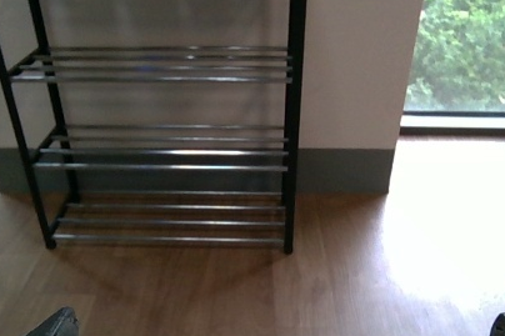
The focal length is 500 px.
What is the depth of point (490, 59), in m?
1.303
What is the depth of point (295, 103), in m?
0.824
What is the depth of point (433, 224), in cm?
103.2
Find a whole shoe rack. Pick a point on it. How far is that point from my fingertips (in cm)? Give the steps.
Where the fingertips would meet: at (283, 326), depth ≈ 10.0 cm
Whole shoe rack: at (266, 205), depth ≈ 108.2 cm
Ahead = object depth − fingertip depth = 108.2 − 10.0 = 98.2 cm
Right of the fingertips ≈ 4.1 cm
Down from the fingertips ≈ -4.2 cm
Straight-line distance = √(ahead² + right² + down²) = √(98.2² + 4.1² + (-4.2)²) = 98.4 cm
